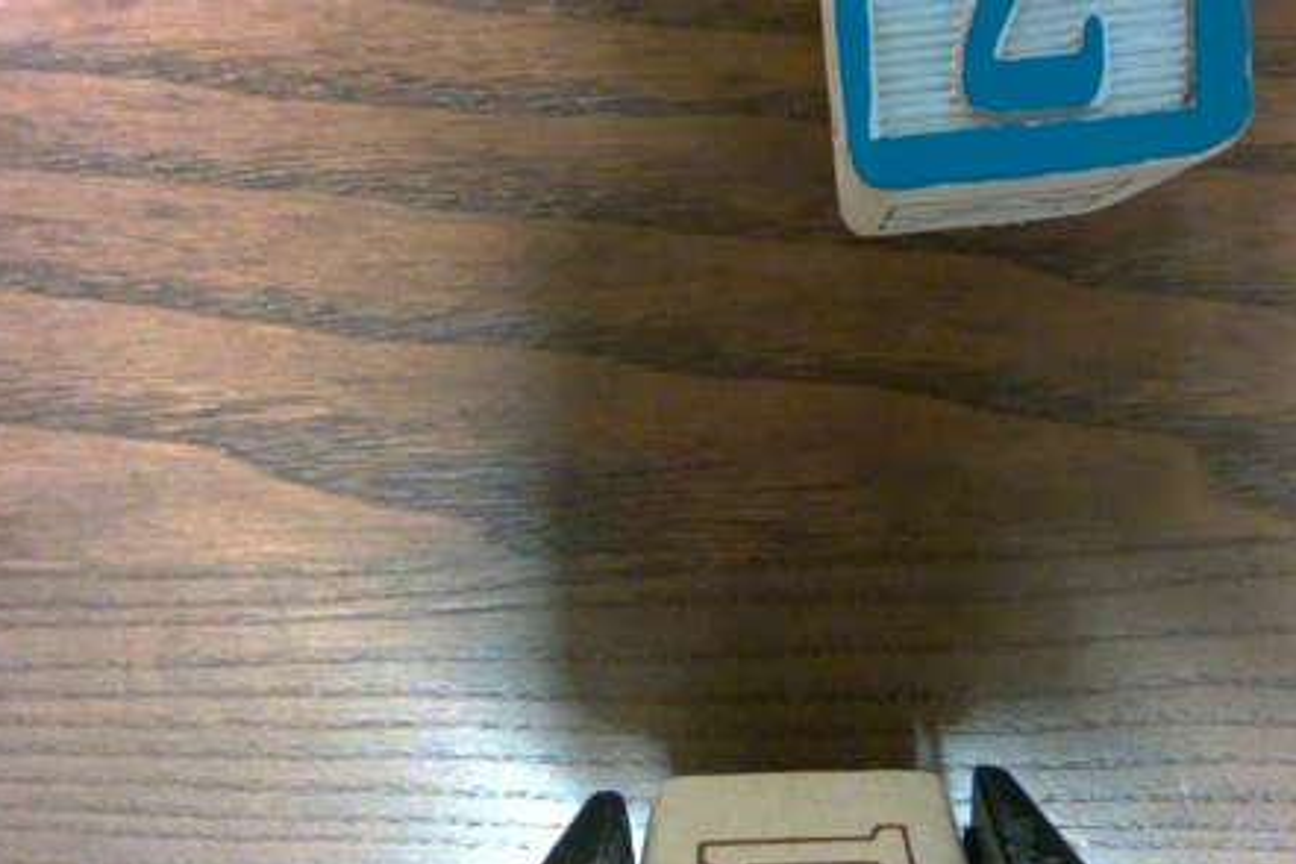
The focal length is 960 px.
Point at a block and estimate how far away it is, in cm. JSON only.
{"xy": [1024, 107], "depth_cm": 6.9}
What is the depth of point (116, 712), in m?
0.113
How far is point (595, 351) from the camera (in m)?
0.104
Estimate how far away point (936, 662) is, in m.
0.108
